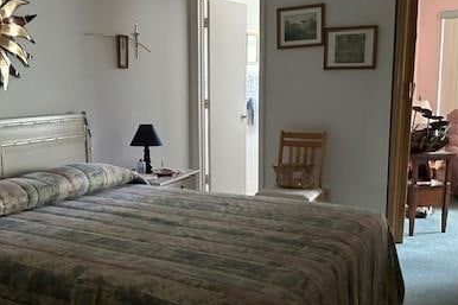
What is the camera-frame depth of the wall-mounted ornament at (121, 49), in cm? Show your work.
Edges: (121, 34), (123, 69)
Real size across the view ≈ 27.3 cm
Apparent size = sqrt((123 - 121)^2 + (69 - 34)^2) = 35 px
Focal length ≈ 550 px
Depth = focal length * real size / apparent size = 550 * 27.3 / 35 = 429.0 cm
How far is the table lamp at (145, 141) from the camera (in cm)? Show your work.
Edges: (140, 124), (150, 173)
Real size across the view ≈ 38.4 cm
Apparent size = sqrt((150 - 140)^2 + (173 - 124)^2) = 50 px
Depth = focal length * real size / apparent size = 550 * 38.4 / 50 = 422.4 cm
